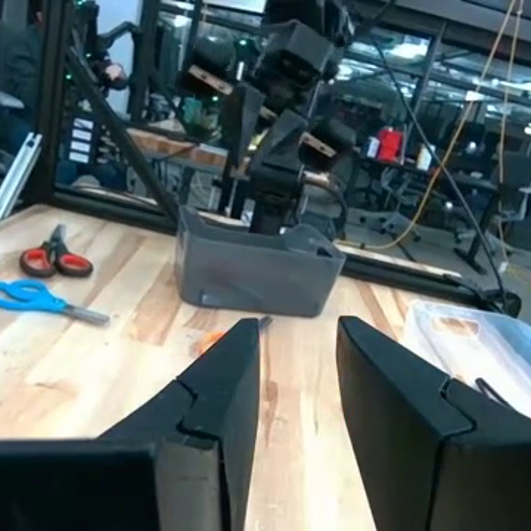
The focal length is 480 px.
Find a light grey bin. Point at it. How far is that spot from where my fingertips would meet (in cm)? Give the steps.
Where the fingertips would meet: at (309, 349), depth ~ 10.9 cm
Light grey bin: at (247, 272), depth ~ 54.6 cm
Forward = object depth - fingertip depth = 54.6 - 10.9 = 43.7 cm
Right of the fingertips ~ -2.8 cm
Down from the fingertips ~ -1.3 cm
Distance = sqrt(forward**2 + right**2 + down**2) = sqrt(43.7**2 + (-2.8)**2 + (-1.3)**2) = 43.8 cm
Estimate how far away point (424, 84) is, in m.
3.84
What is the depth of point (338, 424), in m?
0.41
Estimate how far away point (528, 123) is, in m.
3.93
